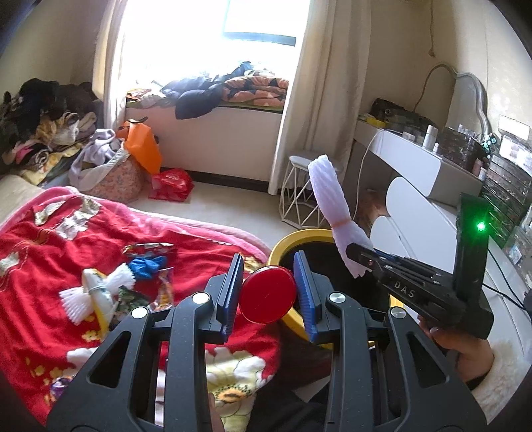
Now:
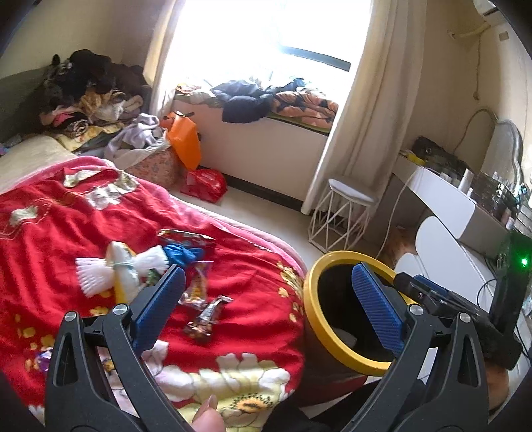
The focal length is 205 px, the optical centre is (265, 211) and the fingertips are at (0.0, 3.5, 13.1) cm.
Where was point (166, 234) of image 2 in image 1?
[130, 249]
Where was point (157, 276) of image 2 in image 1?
[127, 292]
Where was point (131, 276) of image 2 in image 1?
[105, 297]
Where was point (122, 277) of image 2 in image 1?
[97, 300]
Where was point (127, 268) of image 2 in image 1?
[100, 291]
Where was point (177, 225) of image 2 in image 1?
[138, 239]
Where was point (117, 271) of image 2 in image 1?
[93, 296]
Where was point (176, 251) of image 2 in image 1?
[139, 264]
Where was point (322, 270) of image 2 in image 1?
[281, 254]
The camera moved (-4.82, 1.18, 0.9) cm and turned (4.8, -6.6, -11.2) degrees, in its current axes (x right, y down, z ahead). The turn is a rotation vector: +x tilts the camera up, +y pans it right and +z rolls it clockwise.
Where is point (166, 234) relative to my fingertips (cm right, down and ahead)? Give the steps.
In image 1: (130, 249)
Lens distortion: too large to triangulate
Depth ≈ 31.0 cm
Right of the camera ≈ -16.4 cm
Down from the camera ≈ 3.7 cm
From the fingertips = (right, down, depth) − fingertips = (-16.4, 3.7, 31.0) − (0.0, 3.5, 13.1) = (-16.4, 0.2, 17.9) cm
If I closed now, would that point be between the fingertips? no
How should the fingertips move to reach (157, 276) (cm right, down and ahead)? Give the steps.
In image 1: (127, 292)
Lens distortion: too large to triangulate
Depth ≈ 22.3 cm
Right of the camera ≈ -13.6 cm
Down from the camera ≈ 8.2 cm
From the fingertips = (right, down, depth) − fingertips = (-13.6, 8.2, 22.3) − (0.0, 3.5, 13.1) = (-13.6, 4.7, 9.2) cm
If I closed now, would that point be between the fingertips? no
